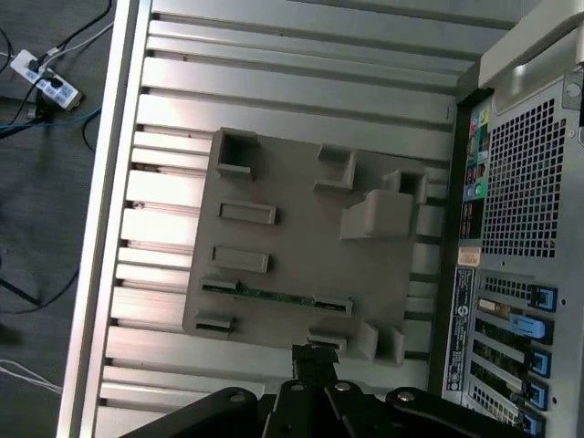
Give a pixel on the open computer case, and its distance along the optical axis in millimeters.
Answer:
(519,228), 271 millimeters

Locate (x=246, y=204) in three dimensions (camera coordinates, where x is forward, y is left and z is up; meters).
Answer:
(0.349, 0.042, 0.019)

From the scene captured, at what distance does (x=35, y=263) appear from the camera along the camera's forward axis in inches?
46.26

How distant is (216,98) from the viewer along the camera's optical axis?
14.73 inches

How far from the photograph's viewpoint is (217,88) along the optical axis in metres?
0.37

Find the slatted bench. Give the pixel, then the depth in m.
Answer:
(275, 90), 0.374 m

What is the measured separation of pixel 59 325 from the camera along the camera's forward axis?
1.18m

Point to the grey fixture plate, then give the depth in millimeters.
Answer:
(292,247), 360 millimeters

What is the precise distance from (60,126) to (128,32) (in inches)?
40.32

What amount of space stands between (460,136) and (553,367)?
8.80 inches

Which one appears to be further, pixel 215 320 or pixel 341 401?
pixel 215 320

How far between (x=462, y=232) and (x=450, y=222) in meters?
0.01

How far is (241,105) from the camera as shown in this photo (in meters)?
0.37

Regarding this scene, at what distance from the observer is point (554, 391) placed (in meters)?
0.22

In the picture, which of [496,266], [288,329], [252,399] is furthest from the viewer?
[288,329]

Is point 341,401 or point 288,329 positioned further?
point 288,329

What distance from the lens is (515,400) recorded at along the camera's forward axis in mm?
273

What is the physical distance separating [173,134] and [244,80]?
92mm

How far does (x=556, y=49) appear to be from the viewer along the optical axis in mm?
246

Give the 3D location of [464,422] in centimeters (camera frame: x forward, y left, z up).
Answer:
(9.5, -4.7, -5.3)
